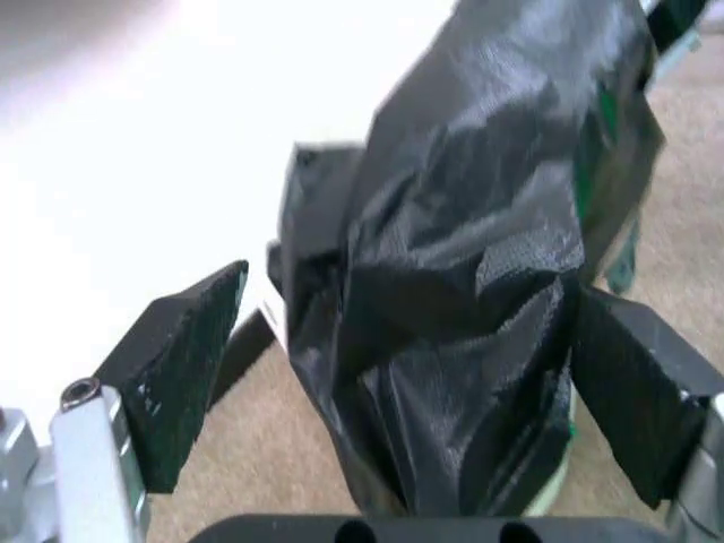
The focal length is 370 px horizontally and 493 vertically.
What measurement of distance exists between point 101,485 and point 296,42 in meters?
0.519

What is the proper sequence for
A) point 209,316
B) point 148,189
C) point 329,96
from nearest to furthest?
point 209,316 < point 148,189 < point 329,96

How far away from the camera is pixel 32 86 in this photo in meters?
0.344

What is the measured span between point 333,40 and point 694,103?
57.6 cm

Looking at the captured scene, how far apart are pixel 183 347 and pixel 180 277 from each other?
0.427 metres

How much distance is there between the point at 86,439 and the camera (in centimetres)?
6.1

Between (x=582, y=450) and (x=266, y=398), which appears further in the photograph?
(x=266, y=398)

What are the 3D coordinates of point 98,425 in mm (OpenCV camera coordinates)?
(-46, 20, 63)

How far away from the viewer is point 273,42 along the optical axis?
0.480m

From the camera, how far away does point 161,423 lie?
0.078 meters

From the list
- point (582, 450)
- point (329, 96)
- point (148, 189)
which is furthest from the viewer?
point (329, 96)

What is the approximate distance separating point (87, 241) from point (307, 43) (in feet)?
1.089

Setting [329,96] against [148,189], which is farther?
[329,96]

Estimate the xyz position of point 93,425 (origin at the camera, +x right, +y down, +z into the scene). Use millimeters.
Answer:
(-47, 20, 63)

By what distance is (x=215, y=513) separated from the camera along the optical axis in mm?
421

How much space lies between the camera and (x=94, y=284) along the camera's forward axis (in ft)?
1.340

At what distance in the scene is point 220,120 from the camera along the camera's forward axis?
45.8cm

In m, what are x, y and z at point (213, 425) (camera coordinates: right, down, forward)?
(-0.205, 0.156, 0.504)

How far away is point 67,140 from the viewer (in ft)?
1.206

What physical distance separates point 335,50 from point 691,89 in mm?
589

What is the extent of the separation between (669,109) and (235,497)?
0.778 m

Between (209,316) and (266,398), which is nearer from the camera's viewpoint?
(209,316)

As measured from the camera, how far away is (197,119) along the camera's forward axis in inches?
17.35
